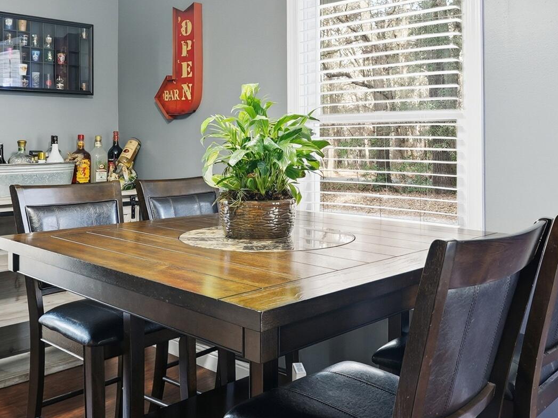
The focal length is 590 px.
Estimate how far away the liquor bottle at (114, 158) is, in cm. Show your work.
Edges: (118, 131), (107, 179)
Real span ≈ 30.9 cm
Span in pixels = √((118 − 107)² + (179 − 131)²) = 49 px
Depth = focal length × real span / span in pixels = 590 × 30.9 / 49 = 372.1 cm
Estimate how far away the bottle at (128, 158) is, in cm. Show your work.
Edges: (133, 137), (122, 175)
Real span ≈ 24.1 cm
Span in pixels = √((133 − 122)² + (175 − 137)²) = 40 px
Depth = focal length × real span / span in pixels = 590 × 24.1 / 40 = 355.5 cm
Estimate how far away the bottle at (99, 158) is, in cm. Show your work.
Edges: (99, 134), (101, 181)
Real span ≈ 28.0 cm
Span in pixels = √((101 − 99)² + (181 − 134)²) = 47 px
Depth = focal length × real span / span in pixels = 590 × 28.0 / 47 = 351.5 cm
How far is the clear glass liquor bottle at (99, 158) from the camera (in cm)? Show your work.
Edges: (97, 134), (101, 181)
Real span ≈ 28.2 cm
Span in pixels = √((101 − 97)² + (181 − 134)²) = 47 px
Depth = focal length × real span / span in pixels = 590 × 28.2 / 47 = 354.0 cm
